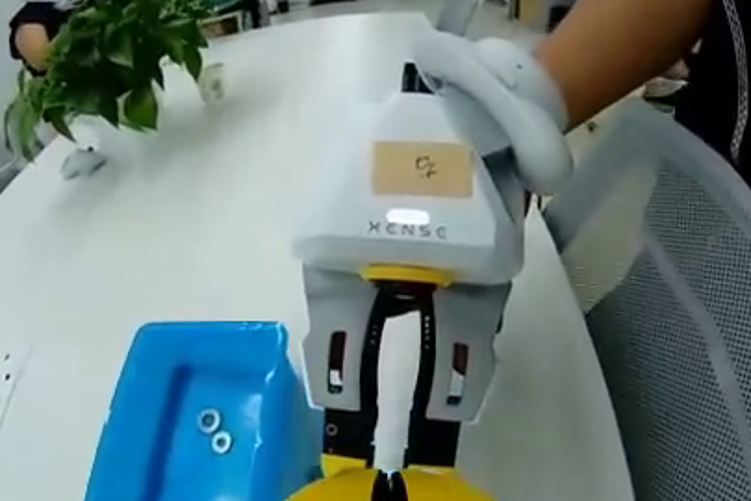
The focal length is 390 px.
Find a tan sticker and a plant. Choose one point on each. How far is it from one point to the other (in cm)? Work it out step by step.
Tan sticker: at (408, 169), depth ≈ 9.4 cm
Plant: at (141, 23), depth ≈ 38.5 cm
Offset in the image plane ≈ 51.2 cm
Depth offset = 38.5 − 9.4 = 29.1 cm
Straight-line distance = √(offset in the image plane² + depth offset²) = √(51.2² + 29.1²) = 58.9 cm
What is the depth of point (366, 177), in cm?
9.4
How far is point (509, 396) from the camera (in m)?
0.261
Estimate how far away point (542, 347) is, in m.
0.285
